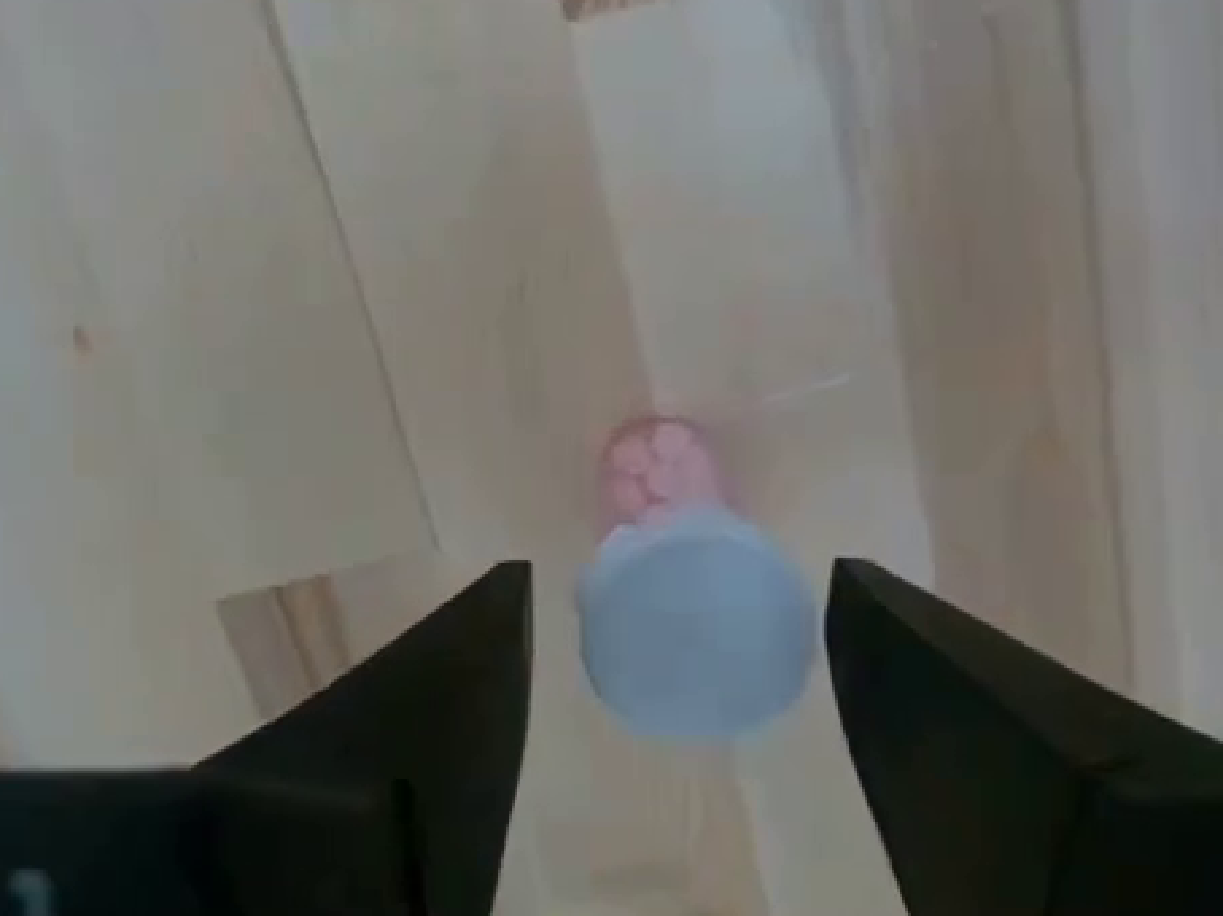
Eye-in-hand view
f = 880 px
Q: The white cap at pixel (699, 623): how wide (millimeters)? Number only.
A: 27
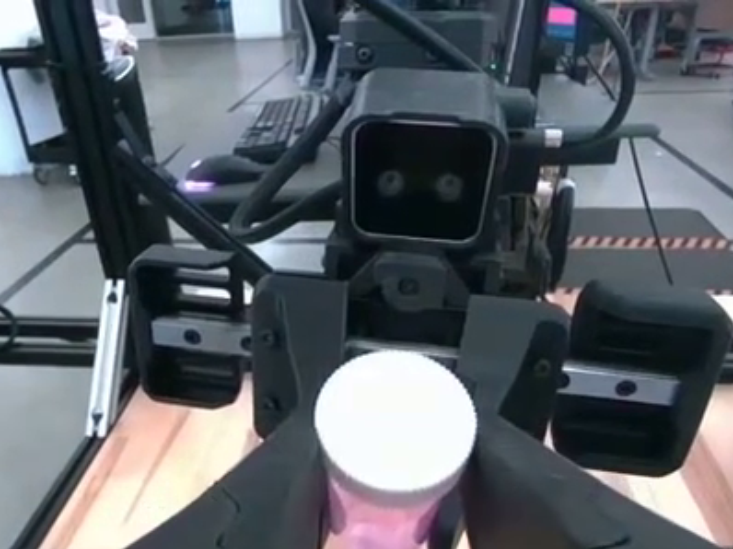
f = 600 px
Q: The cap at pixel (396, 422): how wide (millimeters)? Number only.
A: 25
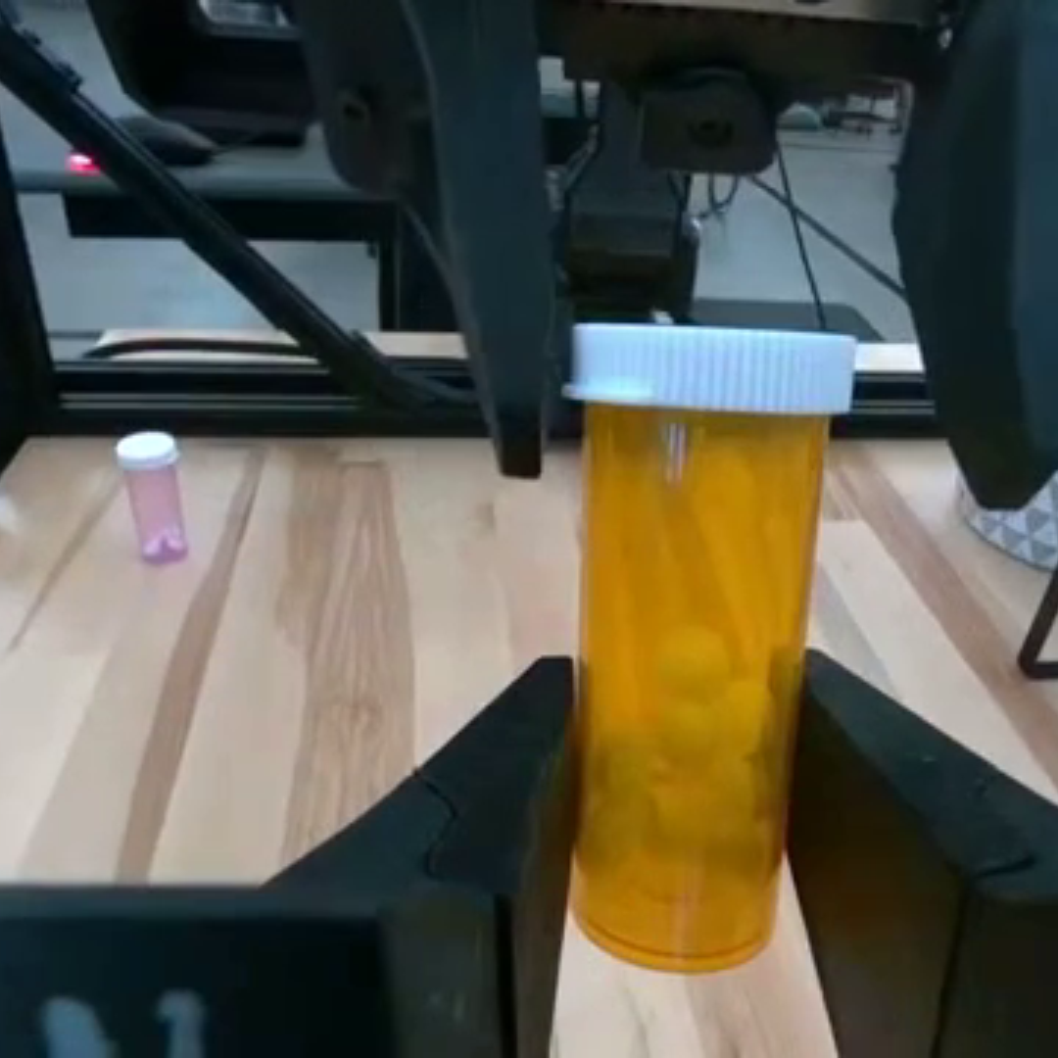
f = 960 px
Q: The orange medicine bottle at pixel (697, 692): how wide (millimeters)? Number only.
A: 22
